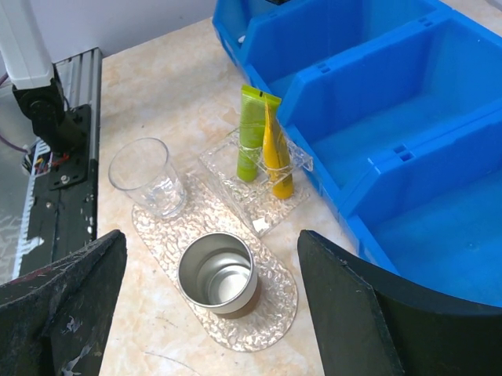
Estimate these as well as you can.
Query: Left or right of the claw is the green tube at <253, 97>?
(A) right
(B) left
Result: A
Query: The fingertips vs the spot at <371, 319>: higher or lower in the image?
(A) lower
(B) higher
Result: B
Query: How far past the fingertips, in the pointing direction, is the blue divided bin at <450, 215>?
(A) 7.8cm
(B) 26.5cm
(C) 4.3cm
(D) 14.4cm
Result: D
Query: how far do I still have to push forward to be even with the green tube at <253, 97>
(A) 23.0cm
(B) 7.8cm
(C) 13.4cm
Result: A
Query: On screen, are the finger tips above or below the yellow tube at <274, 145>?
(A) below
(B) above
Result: A
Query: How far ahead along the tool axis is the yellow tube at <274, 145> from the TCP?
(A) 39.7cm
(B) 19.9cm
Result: B
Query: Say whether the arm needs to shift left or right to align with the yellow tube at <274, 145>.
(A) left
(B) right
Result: B
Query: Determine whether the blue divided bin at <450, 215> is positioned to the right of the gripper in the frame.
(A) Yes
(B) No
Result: A
